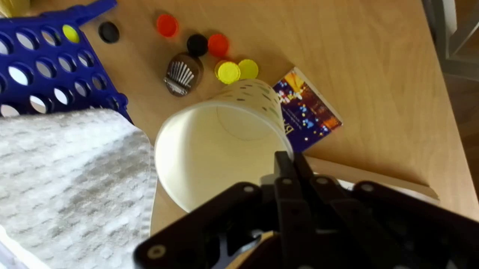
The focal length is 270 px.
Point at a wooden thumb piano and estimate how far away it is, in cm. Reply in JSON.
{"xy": [184, 75], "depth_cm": 41.2}
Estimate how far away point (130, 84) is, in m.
0.464
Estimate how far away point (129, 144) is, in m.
0.379
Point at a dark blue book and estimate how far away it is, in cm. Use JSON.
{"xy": [305, 114], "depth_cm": 39.0}
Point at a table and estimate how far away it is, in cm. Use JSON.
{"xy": [374, 93], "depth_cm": 37.7}
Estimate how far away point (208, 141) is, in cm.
22.4
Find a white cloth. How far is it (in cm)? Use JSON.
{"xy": [78, 183], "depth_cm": 30.7}
